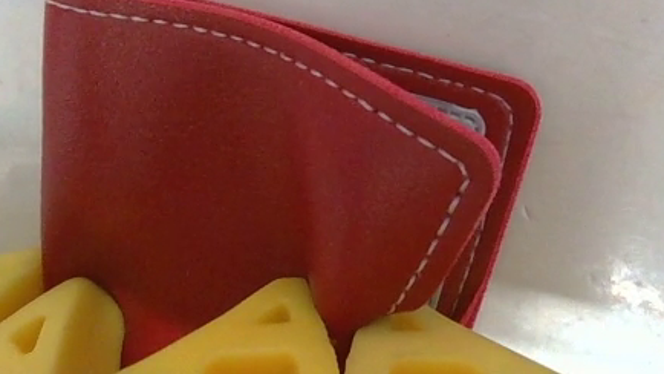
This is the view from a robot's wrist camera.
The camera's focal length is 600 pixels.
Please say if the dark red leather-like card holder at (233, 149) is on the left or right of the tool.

Horizontally, the dark red leather-like card holder is offset from the gripper to the left.

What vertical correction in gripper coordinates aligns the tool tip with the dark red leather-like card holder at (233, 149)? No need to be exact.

In the gripper's own frame, the vertical correction needed to align with the dark red leather-like card holder at (233, 149) is 3 cm up.

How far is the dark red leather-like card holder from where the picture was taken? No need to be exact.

The dark red leather-like card holder has a depth from the camera of 9 cm.

